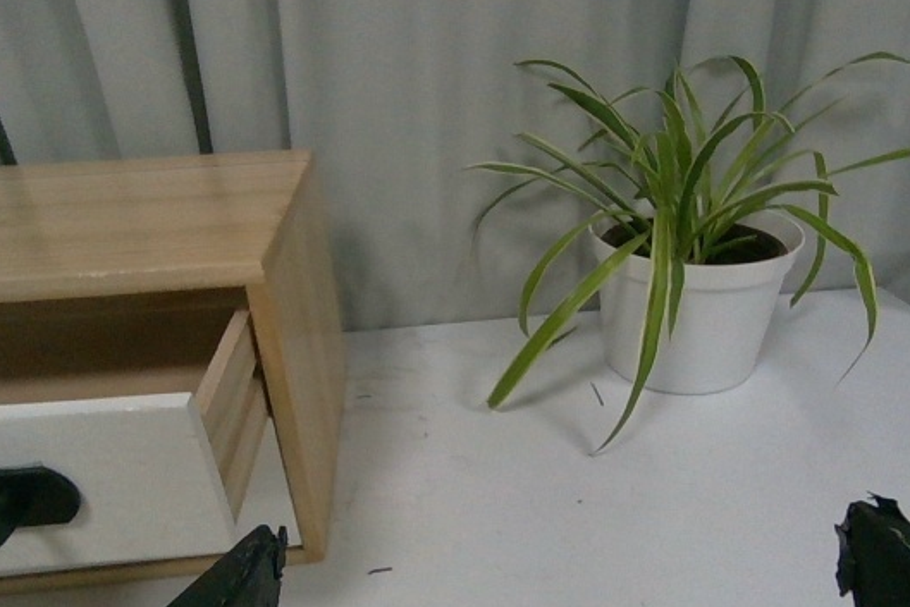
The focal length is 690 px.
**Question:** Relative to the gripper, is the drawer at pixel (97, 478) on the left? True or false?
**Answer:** true

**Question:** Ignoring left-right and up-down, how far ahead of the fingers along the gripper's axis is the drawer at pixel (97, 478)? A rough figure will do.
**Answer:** 6 in

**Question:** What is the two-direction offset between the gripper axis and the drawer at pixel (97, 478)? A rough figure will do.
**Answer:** left by 6 in, down by 4 in

